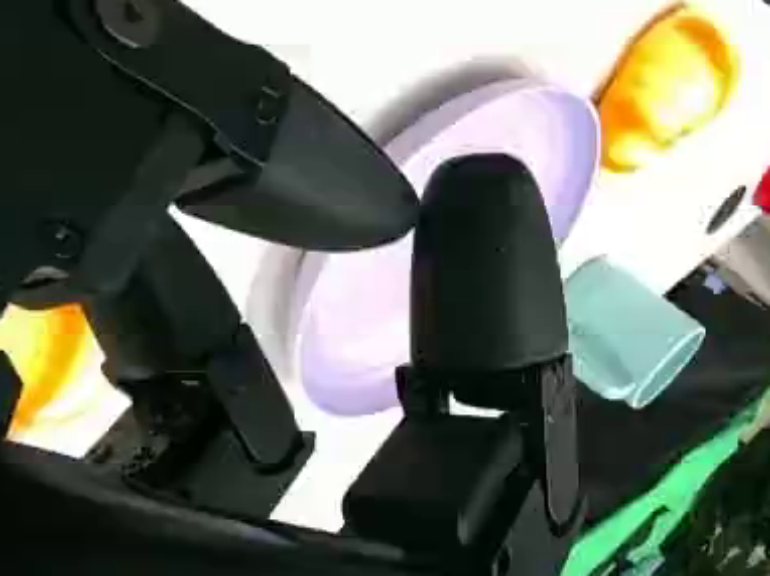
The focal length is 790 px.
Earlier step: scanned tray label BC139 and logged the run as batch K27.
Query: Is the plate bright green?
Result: No, the plate is light purple.
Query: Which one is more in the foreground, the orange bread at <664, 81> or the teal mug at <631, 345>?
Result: orange bread
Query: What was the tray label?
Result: BC139
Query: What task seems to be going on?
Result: Handling items around a plate
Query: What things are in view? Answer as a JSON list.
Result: ["black robot gripper", "light purple plate", "teal cup", "orange-yellow objects", "white table"]
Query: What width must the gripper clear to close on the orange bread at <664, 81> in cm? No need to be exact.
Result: 8
